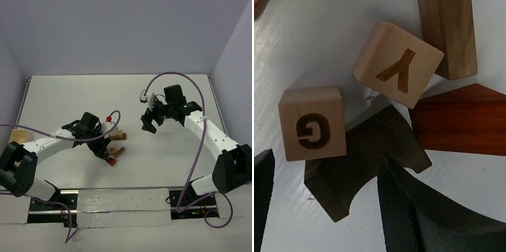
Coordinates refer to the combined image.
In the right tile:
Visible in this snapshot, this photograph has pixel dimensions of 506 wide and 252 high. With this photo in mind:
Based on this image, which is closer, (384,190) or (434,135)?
(384,190)

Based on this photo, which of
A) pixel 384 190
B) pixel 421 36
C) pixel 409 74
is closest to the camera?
pixel 384 190

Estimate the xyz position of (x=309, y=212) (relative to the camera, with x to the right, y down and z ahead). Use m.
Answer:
(-0.044, 0.054, 0.195)

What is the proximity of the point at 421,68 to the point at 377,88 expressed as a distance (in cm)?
2.2

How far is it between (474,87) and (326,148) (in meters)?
0.088

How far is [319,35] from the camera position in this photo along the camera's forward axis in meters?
0.162

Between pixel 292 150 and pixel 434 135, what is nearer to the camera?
pixel 292 150

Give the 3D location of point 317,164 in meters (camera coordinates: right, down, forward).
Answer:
(-0.032, 0.020, 0.164)

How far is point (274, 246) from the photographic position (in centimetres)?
19.8

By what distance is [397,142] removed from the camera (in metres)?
0.161

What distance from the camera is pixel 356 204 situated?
7.83 inches

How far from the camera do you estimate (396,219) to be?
0.100 metres

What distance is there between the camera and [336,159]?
0.167 metres

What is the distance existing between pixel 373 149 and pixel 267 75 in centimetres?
7.0

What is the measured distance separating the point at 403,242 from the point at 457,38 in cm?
9.5

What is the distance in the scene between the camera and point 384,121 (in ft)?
0.552

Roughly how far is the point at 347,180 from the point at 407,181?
0.235ft

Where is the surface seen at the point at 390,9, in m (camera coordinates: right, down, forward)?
(0.005, -0.060, 0.165)

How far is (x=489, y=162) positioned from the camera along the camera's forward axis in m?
0.206

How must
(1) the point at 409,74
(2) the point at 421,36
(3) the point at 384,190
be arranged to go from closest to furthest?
(3) the point at 384,190 → (1) the point at 409,74 → (2) the point at 421,36

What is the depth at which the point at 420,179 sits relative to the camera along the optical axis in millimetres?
201
